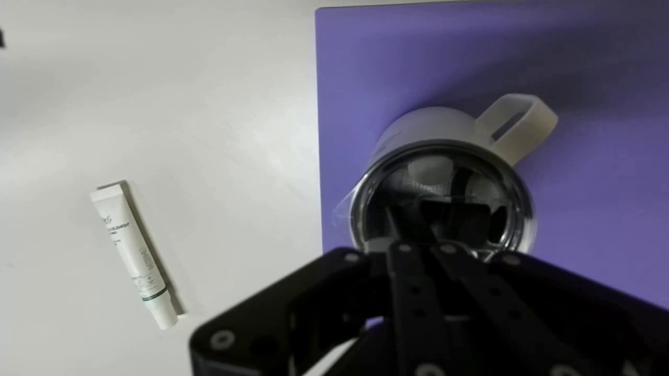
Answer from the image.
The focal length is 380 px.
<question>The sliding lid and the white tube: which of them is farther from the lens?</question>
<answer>Of the sliding lid and the white tube, the one farther from the camera is the white tube.</answer>
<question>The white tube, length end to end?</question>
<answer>The physical length of the white tube comes to roughly 0.141 m.</answer>
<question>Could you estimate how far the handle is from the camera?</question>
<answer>Measured from the camera, the handle is 0.173 m away.</answer>
